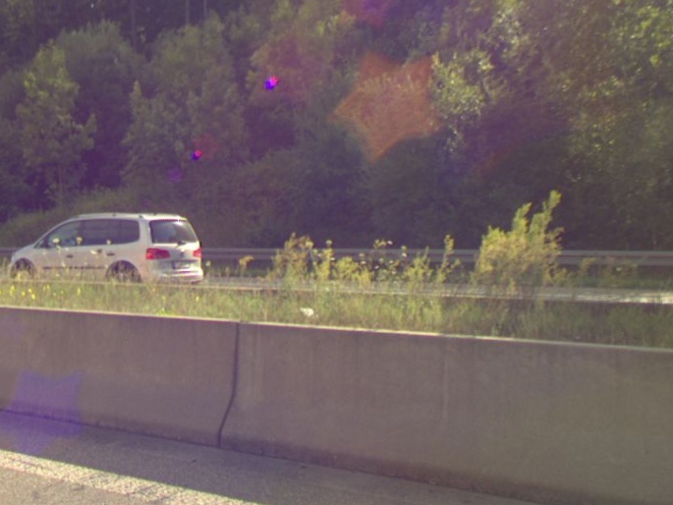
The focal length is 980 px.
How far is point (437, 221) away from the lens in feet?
93.6

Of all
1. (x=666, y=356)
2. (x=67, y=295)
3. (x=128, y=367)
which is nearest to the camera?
(x=666, y=356)

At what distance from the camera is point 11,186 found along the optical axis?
41.6 m

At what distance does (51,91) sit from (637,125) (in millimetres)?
23204

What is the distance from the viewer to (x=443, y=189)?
29.0 metres

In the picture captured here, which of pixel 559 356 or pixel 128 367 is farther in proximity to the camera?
pixel 128 367

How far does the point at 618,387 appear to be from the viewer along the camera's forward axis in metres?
5.68

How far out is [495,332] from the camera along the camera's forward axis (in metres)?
6.43

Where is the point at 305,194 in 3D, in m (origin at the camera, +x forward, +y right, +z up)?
(31.67, -1.06, 1.79)

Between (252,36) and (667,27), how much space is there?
1986 cm

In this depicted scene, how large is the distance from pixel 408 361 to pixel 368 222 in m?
25.5

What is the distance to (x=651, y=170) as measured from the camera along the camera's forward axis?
26.1 metres

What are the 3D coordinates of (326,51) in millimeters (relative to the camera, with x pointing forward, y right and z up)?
(34980, -418, 6833)

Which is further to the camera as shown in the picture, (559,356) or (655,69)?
(655,69)

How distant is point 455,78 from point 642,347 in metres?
22.5

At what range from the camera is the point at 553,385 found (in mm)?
5862

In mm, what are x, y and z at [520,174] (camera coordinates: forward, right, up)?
(28823, 4808, 2100)

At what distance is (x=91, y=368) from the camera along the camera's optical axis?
748 centimetres

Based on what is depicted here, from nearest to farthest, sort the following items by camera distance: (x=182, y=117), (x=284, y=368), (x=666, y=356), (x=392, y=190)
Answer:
(x=666, y=356), (x=284, y=368), (x=392, y=190), (x=182, y=117)

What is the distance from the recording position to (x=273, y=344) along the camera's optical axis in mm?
6715

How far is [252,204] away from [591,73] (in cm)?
1236

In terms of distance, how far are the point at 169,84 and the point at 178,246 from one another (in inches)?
883

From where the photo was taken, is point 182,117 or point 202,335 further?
point 182,117
